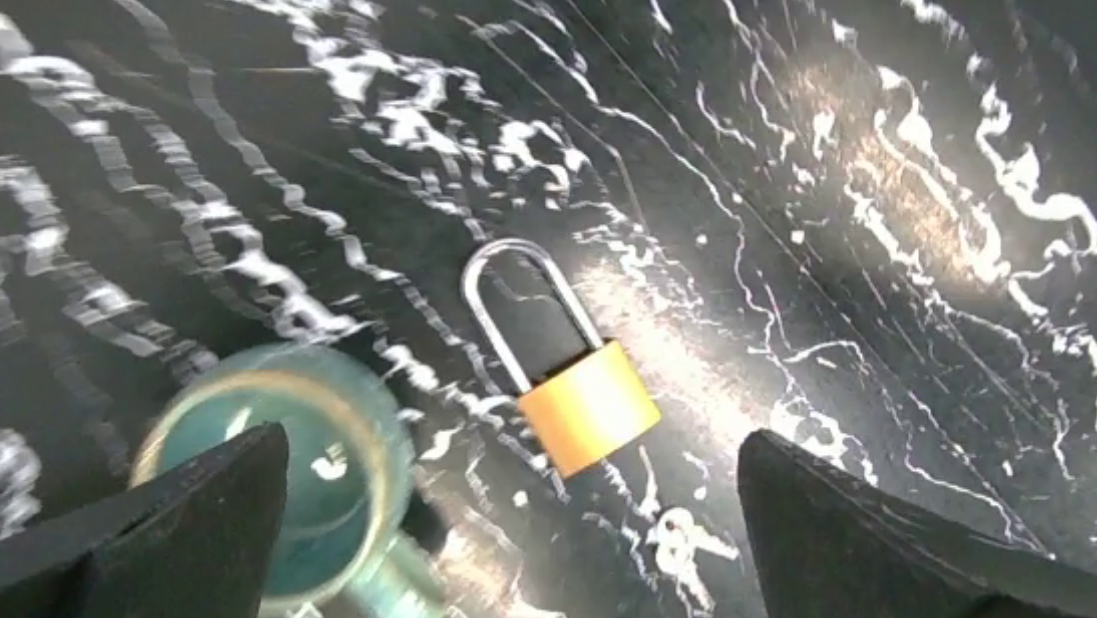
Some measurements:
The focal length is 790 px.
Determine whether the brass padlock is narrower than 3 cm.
no
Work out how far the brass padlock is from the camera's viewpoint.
around 36.8 cm
